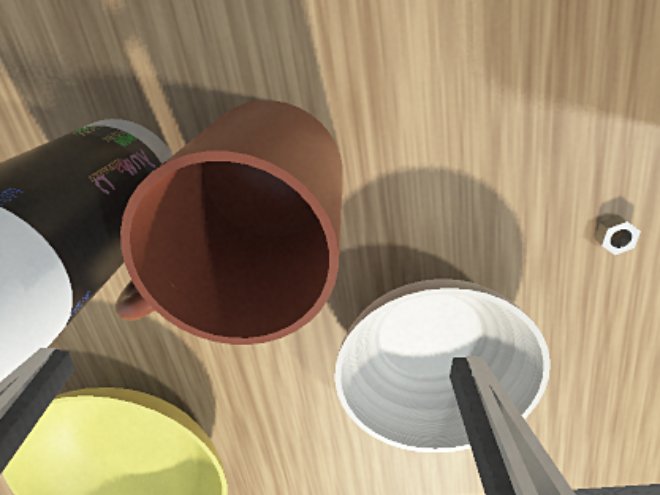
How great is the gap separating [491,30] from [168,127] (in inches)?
6.01

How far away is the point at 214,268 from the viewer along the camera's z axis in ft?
0.662

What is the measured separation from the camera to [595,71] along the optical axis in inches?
8.04

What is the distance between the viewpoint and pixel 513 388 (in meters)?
0.256

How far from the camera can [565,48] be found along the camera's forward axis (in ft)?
0.657

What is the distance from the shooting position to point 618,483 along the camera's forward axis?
1.056 feet

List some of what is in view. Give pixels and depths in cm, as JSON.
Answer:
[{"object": "mug", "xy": [238, 228], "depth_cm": 24.0}, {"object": "bowl", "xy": [418, 355], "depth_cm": 27.4}, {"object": "nut", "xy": [622, 241], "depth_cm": 23.6}]

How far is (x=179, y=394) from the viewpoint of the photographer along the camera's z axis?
301mm

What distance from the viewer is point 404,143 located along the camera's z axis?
0.728ft

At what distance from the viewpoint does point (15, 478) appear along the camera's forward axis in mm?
295

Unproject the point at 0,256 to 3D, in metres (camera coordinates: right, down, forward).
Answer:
(-0.086, 0.002, 0.122)

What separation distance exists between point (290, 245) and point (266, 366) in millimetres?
96

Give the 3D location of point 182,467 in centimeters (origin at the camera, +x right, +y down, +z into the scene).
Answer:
(-10.2, 15.2, 32.6)
